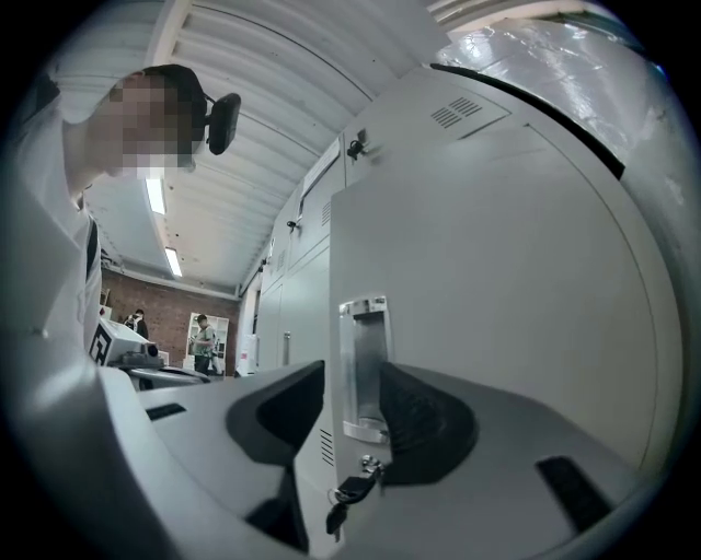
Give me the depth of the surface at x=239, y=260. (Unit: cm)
300.3
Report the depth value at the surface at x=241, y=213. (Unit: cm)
195.0
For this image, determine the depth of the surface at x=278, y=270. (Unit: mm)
524
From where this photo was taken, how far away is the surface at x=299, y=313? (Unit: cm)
33.7
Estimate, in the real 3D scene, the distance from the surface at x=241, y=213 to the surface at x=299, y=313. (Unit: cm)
237.1
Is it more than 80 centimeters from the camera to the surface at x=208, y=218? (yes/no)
yes
